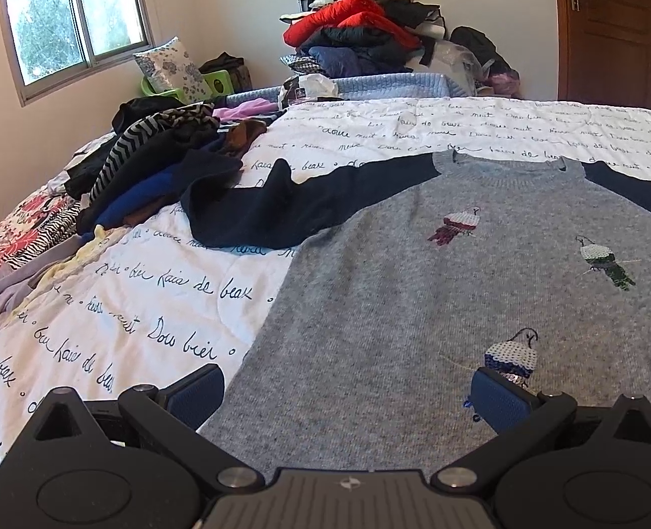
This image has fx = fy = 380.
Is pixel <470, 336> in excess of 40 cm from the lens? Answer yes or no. no
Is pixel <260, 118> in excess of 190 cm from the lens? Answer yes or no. no
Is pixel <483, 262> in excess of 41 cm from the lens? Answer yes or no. no
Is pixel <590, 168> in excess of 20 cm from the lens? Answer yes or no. yes
